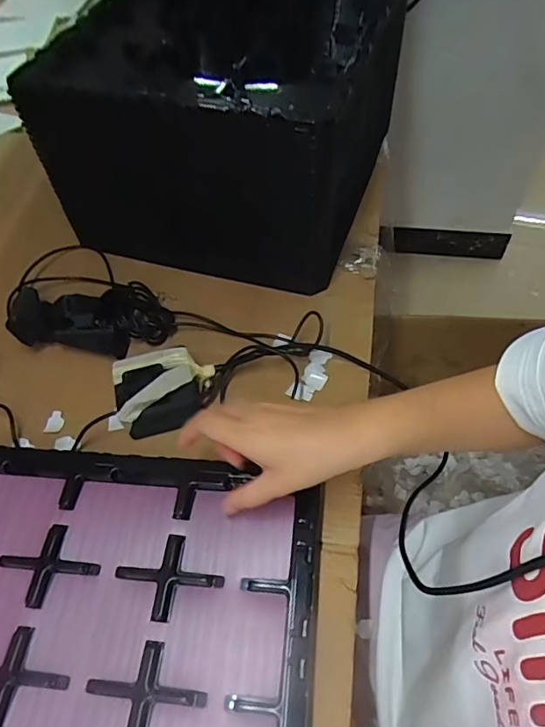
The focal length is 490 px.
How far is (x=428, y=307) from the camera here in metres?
1.592

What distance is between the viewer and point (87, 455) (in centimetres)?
45.4

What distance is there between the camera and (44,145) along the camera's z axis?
0.555 metres

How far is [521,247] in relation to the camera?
156.2 centimetres

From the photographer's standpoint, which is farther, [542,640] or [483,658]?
[483,658]

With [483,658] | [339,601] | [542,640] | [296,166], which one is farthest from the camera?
[296,166]

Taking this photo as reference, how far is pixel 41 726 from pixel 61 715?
0.015 m

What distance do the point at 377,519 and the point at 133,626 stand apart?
30.5 centimetres

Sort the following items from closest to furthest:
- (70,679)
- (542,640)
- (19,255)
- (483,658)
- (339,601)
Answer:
1. (542,640)
2. (483,658)
3. (70,679)
4. (339,601)
5. (19,255)

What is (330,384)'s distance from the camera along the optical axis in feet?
1.747

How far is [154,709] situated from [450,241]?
4.965 feet

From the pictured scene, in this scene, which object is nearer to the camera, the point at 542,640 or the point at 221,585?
the point at 542,640

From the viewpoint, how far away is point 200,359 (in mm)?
563

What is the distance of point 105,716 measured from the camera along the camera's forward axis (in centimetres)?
33.3

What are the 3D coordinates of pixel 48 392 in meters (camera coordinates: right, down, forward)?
(-0.245, 0.033, 0.535)

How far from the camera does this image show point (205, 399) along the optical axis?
0.523 metres

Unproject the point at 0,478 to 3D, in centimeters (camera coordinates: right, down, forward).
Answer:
(-25.2, 10.7, 44.5)

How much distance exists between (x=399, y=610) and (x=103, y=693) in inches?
11.04

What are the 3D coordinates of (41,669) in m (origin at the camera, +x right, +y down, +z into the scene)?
(-0.174, 0.231, 0.351)

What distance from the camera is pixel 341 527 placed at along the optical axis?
430 millimetres

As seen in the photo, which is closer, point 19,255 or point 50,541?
point 50,541

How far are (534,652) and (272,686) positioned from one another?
7.35 inches

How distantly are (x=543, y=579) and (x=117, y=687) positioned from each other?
0.302 meters
